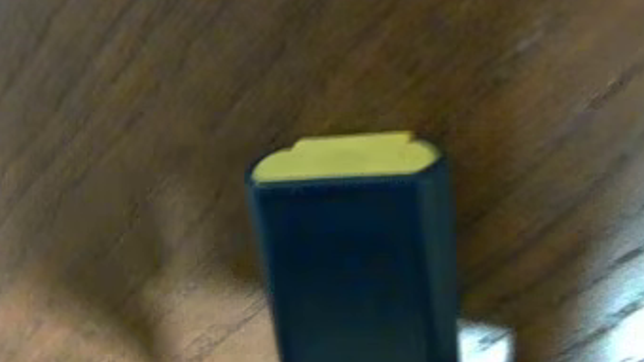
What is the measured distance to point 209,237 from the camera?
0.308 ft

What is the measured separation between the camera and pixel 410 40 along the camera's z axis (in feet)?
0.25

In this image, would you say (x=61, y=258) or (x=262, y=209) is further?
(x=61, y=258)

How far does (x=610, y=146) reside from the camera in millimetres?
77

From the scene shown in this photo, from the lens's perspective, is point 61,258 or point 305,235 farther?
point 61,258

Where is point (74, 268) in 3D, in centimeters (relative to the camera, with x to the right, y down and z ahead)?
(-4.1, 1.4, 10.1)

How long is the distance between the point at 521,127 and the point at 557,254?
0.062 feet

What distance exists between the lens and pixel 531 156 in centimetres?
8.0

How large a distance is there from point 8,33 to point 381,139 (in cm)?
5.5

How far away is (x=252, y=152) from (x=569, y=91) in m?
0.04

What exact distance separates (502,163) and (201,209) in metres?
0.04

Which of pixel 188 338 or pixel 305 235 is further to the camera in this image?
pixel 188 338

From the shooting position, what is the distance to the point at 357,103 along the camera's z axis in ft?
0.27

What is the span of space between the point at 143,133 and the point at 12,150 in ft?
0.07

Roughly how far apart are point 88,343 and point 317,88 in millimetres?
63

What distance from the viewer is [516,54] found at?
7.6 centimetres

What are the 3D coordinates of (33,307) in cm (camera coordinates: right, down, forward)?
(-5.0, 2.2, 10.6)

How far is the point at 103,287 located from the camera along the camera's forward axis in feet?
0.33

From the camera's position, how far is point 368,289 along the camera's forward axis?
72 mm

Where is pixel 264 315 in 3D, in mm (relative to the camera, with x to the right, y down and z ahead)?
(-9, 21, 97)

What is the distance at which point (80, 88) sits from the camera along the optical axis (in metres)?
0.09
